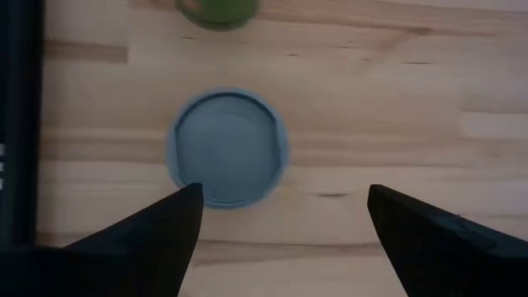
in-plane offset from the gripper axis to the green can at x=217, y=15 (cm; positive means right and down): [-4.4, -8.1]
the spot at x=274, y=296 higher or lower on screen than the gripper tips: lower
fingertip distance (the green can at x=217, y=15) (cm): 14.4
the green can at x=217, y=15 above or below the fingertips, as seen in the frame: above
